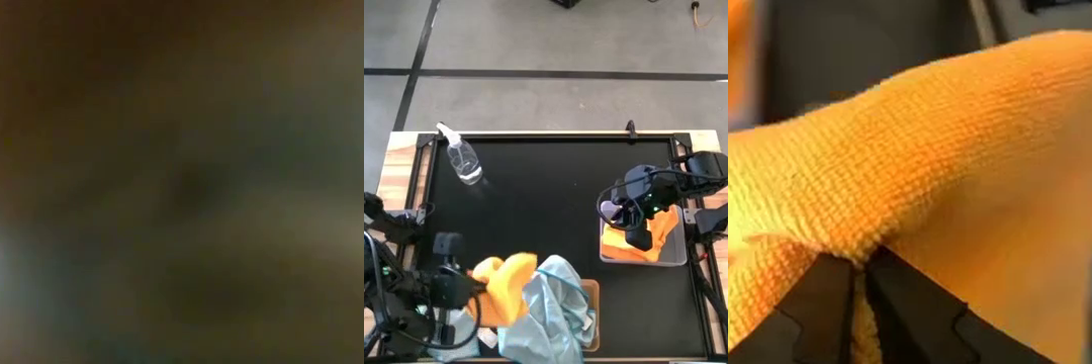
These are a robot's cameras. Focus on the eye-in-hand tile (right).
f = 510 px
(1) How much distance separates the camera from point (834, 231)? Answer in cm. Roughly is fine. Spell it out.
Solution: ten centimetres
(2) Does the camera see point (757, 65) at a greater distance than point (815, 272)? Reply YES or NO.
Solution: YES
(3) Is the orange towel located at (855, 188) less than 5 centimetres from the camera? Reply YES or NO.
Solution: NO
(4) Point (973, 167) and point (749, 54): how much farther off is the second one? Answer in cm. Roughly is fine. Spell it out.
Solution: forty-two centimetres
